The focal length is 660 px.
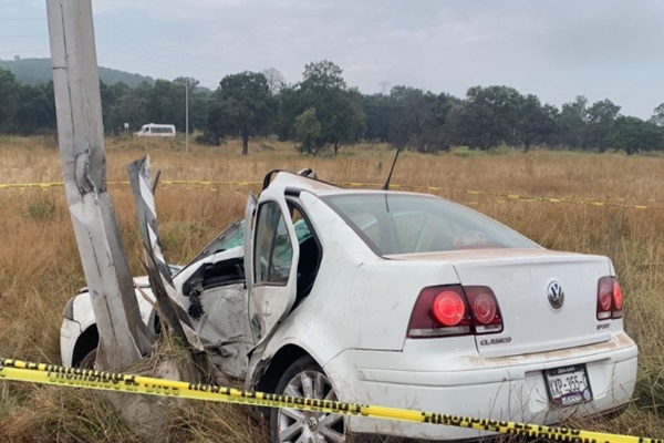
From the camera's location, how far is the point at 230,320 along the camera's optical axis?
4.18 metres

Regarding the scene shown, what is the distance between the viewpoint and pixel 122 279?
4.07m

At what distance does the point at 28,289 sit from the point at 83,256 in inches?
114

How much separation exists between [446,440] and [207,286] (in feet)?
7.03

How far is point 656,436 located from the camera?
3281 mm

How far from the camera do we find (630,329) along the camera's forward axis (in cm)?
480

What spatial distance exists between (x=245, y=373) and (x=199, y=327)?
1.79 ft

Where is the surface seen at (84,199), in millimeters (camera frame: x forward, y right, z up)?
(3990, -1496, 131)

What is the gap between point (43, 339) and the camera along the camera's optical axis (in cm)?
516

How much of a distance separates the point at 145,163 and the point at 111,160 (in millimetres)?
21630

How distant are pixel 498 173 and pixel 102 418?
1903cm

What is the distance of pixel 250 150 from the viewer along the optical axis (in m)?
47.0

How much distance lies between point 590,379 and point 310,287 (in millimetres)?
1341

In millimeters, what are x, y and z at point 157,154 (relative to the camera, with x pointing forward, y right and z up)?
(34156, -9025, 3467)

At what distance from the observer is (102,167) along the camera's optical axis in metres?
4.09

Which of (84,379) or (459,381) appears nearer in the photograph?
(459,381)

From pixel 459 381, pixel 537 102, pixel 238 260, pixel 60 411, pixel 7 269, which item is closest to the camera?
pixel 459 381

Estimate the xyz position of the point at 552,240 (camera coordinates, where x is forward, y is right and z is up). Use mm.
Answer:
(8391, 2808, -246)

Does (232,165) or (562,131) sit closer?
(232,165)

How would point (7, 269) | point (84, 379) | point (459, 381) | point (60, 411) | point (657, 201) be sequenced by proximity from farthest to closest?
point (657, 201) > point (7, 269) > point (60, 411) > point (84, 379) > point (459, 381)

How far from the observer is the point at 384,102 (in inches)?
2721

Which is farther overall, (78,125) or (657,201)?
(657,201)

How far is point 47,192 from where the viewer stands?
458 inches
